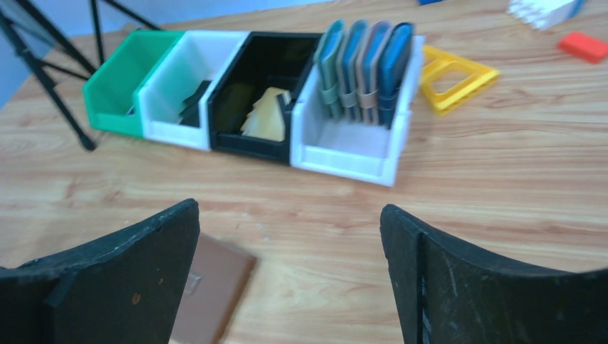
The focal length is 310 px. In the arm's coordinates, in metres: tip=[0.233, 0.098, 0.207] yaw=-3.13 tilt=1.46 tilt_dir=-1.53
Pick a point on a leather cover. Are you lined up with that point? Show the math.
Leather cover: pixel (328, 48)
Where the gripper would land if it went straight down: (337, 292)
Offset right in the picture ≈ 0.017 m (measured in the arm's xy plane; from this camera angle, the point appears left of the landing spot)
Offset up in the picture ≈ 0.244 m
Picture right, in the arm's axes = (cos(yaw), sin(yaw)) = (cos(-3.13), sin(-3.13)) = (-1.000, -0.012)
Picture up, in the arm's axes = (-sin(yaw), cos(yaw)) = (0.012, -1.000)
Move = offset right × picture right + offset up × picture up = 0.017 × (-1.000, -0.012) + 0.244 × (0.012, -1.000) = (-0.014, -0.244) m
Target = tip + move = (0.233, 0.098) + (-0.014, -0.244) = (0.219, -0.146) m
Distance to move = √((-0.014)² + (-0.244)²) = 0.244 m
Lined up (within 0.02 m)? 0.244 ≥ 0.02, so no
